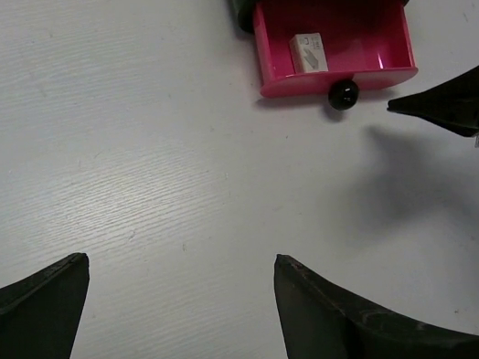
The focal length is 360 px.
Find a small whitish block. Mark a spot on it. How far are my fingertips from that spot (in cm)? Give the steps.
Where the fingertips would meet: at (179, 262), depth ≈ 14.9 cm
Small whitish block: at (307, 51), depth ≈ 36.9 cm
Forward = object depth - fingertip depth = 36.9 - 14.9 = 22.0 cm
Right of the fingertips ≈ 12.5 cm
Down from the fingertips ≈ -19.3 cm
Straight-line distance = sqrt(forward^2 + right^2 + down^2) = sqrt(22.0^2 + 12.5^2 + (-19.3)^2) = 31.8 cm
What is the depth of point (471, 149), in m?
0.42
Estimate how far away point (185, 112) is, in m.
0.36
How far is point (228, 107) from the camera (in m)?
0.37
